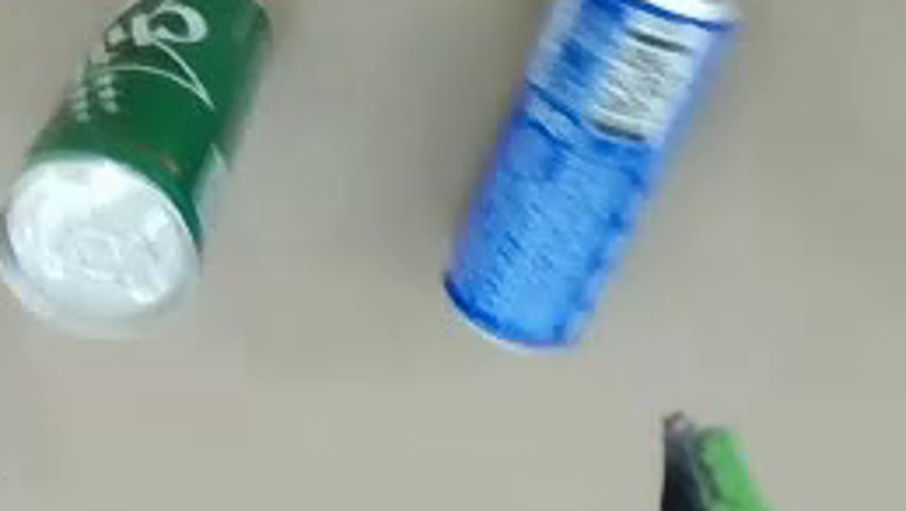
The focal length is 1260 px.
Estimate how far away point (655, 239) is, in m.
0.441
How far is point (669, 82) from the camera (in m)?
0.355
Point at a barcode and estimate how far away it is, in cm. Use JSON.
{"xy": [648, 71], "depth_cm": 35.2}
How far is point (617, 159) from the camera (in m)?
0.368
